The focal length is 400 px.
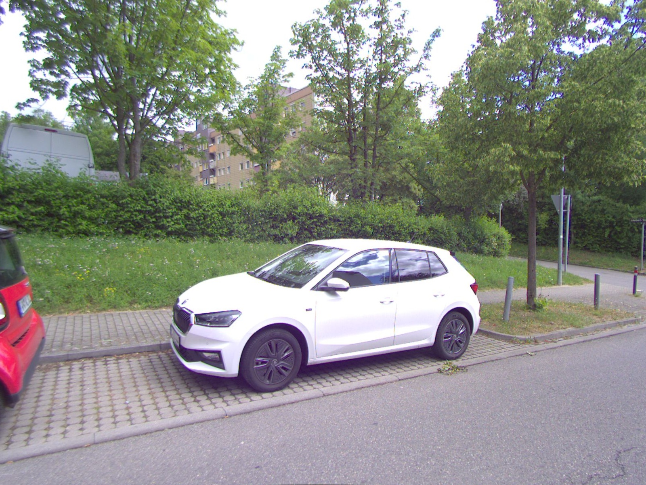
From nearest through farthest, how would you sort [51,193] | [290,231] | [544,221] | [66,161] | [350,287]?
[350,287] → [51,193] → [66,161] → [290,231] → [544,221]

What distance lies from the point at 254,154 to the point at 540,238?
869 inches

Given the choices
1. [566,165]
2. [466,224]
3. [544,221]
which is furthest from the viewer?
[544,221]

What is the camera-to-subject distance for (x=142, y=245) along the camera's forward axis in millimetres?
8584

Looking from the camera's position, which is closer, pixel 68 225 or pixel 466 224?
pixel 68 225

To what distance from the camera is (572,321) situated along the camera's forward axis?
23.8 feet

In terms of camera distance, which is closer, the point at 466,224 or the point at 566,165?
the point at 566,165

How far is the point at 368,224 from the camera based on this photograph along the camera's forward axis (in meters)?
14.1

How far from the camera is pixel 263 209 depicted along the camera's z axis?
458 inches

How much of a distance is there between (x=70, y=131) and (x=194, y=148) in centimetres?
334

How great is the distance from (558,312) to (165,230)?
9.06m

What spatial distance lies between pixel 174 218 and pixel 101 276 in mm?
3317

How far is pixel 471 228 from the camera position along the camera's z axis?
17.5 m

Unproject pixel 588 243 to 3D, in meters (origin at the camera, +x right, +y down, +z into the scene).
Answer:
(16.64, 0.08, 25.12)

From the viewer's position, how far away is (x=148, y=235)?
30.6 feet

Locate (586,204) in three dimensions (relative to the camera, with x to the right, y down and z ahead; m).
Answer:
(16.17, -2.26, 24.67)

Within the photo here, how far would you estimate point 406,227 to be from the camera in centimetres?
1512

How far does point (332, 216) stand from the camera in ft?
43.8

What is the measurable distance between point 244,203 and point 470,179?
19.8 ft

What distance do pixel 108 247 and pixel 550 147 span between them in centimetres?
904

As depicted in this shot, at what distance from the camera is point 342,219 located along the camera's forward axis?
531 inches

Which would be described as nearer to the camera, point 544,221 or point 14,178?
point 14,178

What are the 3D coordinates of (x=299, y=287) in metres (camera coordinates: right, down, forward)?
(-0.25, 0.44, 4.09)
